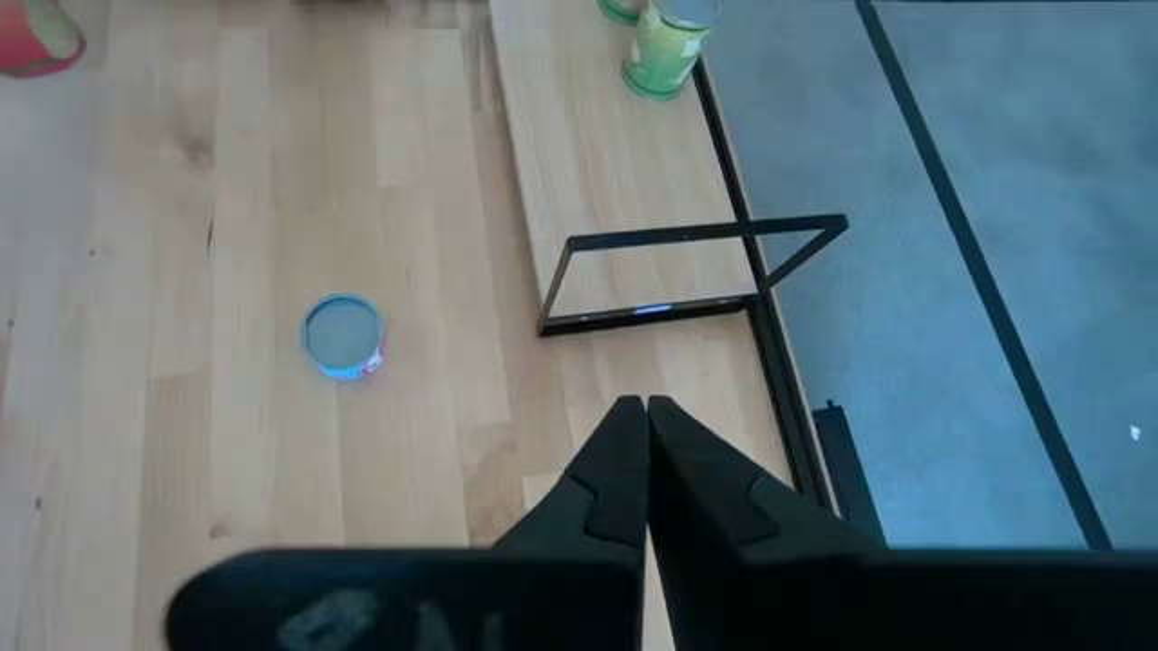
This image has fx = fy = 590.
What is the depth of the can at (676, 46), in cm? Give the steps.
Real span ≈ 6.3 cm
Edges: (635, 31), (699, 55)
Span in the image = √((699 - 635)² + (55 - 31)²) = 68 px
Depth = focal length · real span / span in the image = 590 · 6.3 / 68 = 54.7 cm
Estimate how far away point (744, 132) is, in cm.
175.0
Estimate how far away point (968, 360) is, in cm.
162.0
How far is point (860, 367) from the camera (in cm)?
154.5
